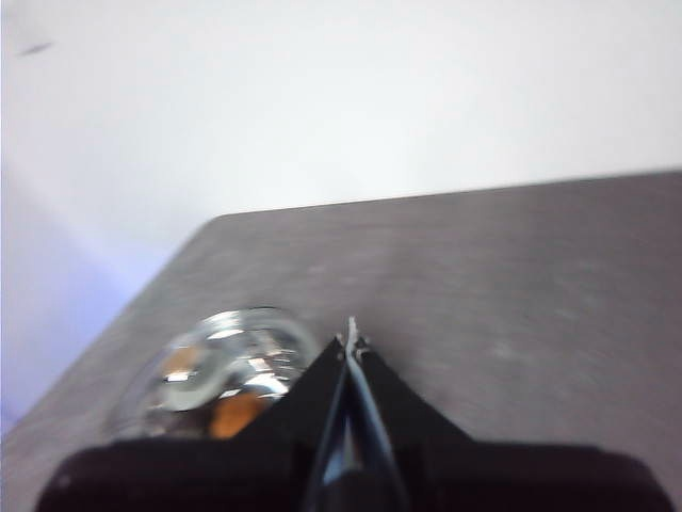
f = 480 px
Q1. i need the depth for the point at x=25, y=51
1. 58.9 centimeters 2. 103.8 centimeters
A1. 2

Q2. Which is farther from the spot the photo was taken from, the point at x=399, y=25 or the point at x=265, y=285?
1. the point at x=399, y=25 2. the point at x=265, y=285
A2. 2

Q3. Tell me how much more distant the point at x=81, y=177 is than the point at x=624, y=362.
1. 37.6 centimeters 2. 17.4 centimeters 3. 81.3 centimeters 4. 8.1 centimeters
A3. 3

Q4. From the camera's point of view, is the point at x=151, y=104 or the point at x=490, y=416 farther away?
1. the point at x=490, y=416 2. the point at x=151, y=104
A4. 2

Q5. Tell me how far it is between the point at x=25, y=51 and the point at x=624, y=362.
1. 377.0 centimeters 2. 125.1 centimeters 3. 180.7 centimeters 4. 261.1 centimeters
A5. 2

Q6. How far do you reckon the point at x=490, y=416 is from the point at x=151, y=104?
1. 89.2 centimeters 2. 136.2 centimeters 3. 208.0 centimeters 4. 317.7 centimeters
A6. 1

